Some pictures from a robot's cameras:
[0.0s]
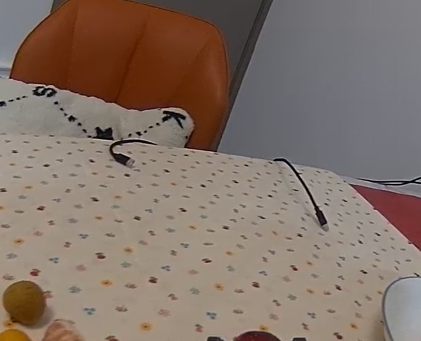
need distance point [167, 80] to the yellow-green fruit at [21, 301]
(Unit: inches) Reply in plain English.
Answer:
The distance is about 29.6 inches.
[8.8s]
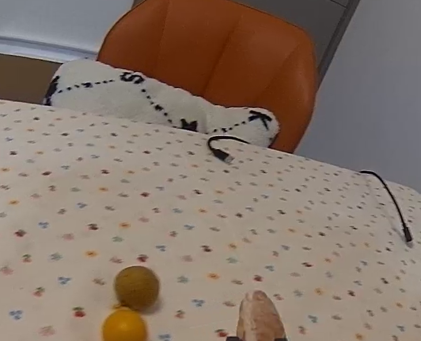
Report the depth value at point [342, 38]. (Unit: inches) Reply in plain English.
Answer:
Point [342, 38] sits about 70.9 inches away.
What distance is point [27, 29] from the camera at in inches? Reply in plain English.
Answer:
Estimated at 59.1 inches.
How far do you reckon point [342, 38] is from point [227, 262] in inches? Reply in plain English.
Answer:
They're about 67.7 inches apart.
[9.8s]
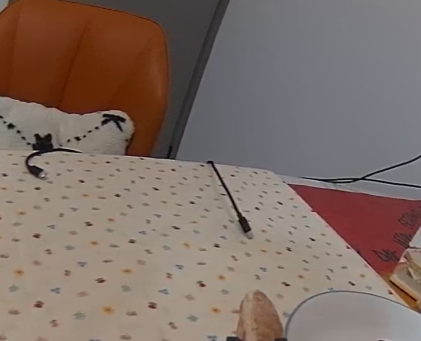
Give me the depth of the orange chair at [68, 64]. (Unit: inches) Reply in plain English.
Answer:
Close to 35.2 inches.
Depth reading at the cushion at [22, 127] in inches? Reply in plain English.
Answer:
Approximately 30.7 inches.
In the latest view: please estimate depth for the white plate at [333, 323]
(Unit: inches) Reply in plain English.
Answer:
Its depth is about 12.6 inches.
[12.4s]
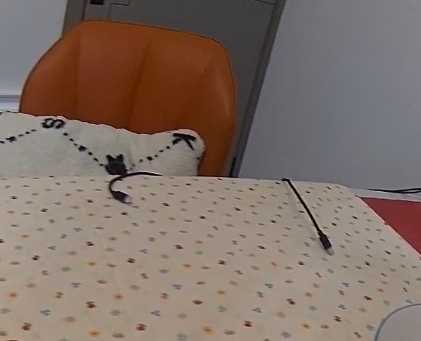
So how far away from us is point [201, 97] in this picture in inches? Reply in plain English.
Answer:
35.7 inches from the camera.
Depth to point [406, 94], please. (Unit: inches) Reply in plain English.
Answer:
Somewhere near 45.0 inches.
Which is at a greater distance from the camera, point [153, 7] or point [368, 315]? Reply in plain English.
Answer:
The farther one is point [153, 7].
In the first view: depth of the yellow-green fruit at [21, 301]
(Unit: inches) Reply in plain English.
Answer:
It's roughly 9.0 inches from the lens.
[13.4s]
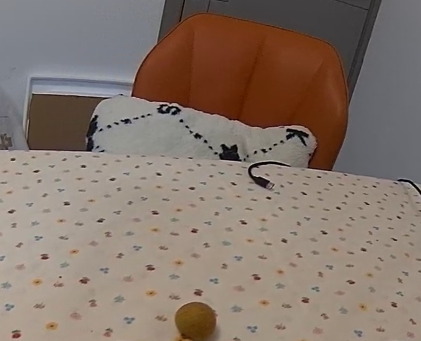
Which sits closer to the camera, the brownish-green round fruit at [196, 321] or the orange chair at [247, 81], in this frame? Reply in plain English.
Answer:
It's the brownish-green round fruit.
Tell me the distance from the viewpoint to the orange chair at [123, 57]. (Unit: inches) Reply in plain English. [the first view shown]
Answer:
I'd estimate 36.8 inches.
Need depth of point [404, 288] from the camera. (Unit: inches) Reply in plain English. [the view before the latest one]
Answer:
It's roughly 16.9 inches from the lens.
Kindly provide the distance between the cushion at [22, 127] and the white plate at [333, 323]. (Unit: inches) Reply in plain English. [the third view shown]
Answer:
That's roughly 27.1 inches.
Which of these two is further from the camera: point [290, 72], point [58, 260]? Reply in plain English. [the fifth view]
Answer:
Point [290, 72], it's more distant.
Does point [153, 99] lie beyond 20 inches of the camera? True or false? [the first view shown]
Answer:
True.
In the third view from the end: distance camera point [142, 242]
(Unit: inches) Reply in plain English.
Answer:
Depth: 15.4 inches.
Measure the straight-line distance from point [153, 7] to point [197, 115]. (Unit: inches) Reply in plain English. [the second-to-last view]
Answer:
Just about 36.0 inches.
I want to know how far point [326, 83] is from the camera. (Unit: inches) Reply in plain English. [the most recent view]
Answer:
It's roughly 35.6 inches from the lens.
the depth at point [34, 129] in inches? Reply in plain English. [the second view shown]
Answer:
Approximately 16.4 inches.
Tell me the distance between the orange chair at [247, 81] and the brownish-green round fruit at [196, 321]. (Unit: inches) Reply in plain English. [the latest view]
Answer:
Around 30.9 inches.
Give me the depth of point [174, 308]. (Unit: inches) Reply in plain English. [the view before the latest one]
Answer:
About 13.2 inches from the camera.
